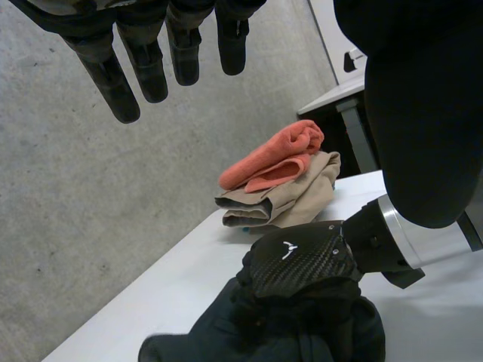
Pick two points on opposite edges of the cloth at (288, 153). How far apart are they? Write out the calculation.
True size ~ 20.3 cm
Edge pixels: (246, 184), (320, 131)
Size in pixels = sqrt((320 - 246)**2 + (184 - 131)**2) = 91 px
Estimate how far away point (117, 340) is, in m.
0.515
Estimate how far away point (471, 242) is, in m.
0.214
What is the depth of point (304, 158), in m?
0.579
